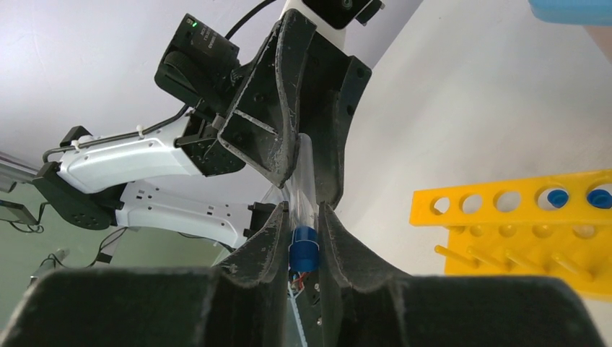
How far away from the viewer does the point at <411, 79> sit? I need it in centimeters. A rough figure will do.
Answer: around 58 cm
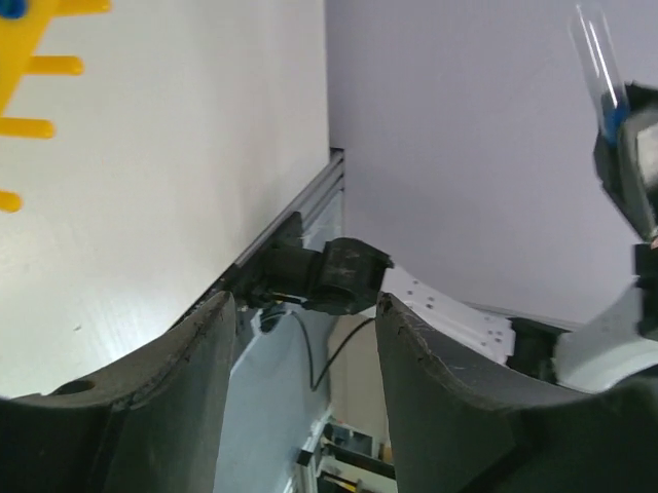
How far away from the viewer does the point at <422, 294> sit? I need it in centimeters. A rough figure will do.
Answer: around 53 cm
